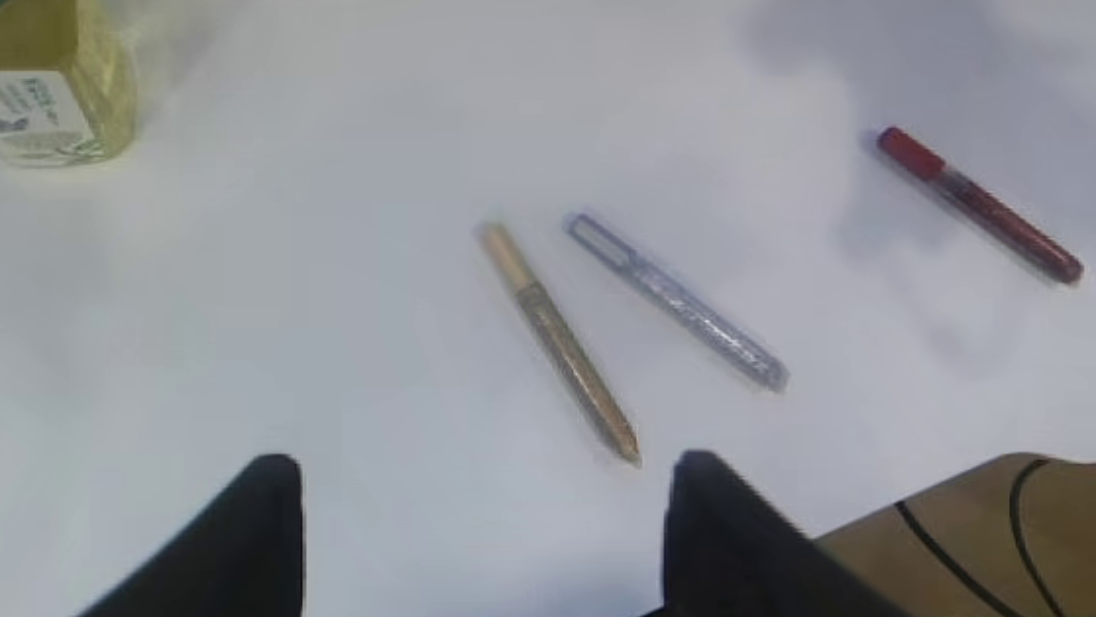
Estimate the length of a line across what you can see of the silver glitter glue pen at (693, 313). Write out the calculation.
Actual span ≈ 13.2 cm
Edge pixels: (570, 217), (785, 385)
Span in pixels = √((785 − 570)² + (385 − 217)²) = 273 px
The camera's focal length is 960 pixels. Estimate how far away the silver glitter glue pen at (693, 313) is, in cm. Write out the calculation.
Depth = focal length × actual span / span in pixels = 960 × 13.2 / 273 = 46.4 cm
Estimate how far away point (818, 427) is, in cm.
47.1
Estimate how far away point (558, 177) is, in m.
0.463
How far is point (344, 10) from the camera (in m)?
0.454
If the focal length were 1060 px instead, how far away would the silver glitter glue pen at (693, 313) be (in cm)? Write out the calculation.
Depth = focal length × actual span / span in pixels = 1060 × 13.2 / 273 = 51.3 cm
